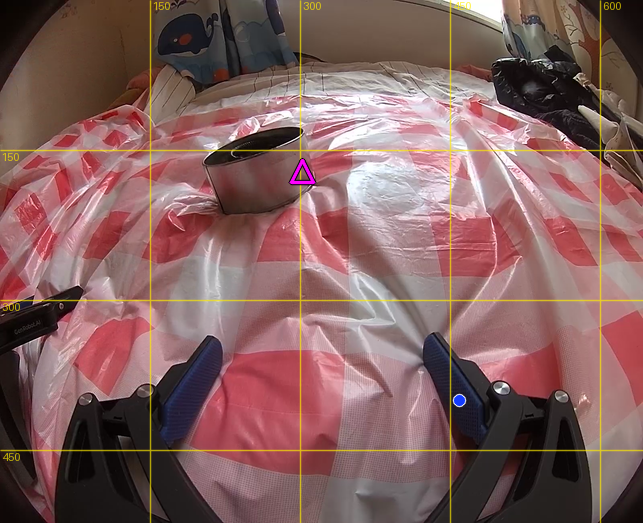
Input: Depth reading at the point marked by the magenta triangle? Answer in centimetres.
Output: 20 cm.
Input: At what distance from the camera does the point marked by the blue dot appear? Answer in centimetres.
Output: 7 cm.
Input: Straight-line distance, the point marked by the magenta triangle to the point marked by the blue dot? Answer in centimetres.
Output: 19 cm.
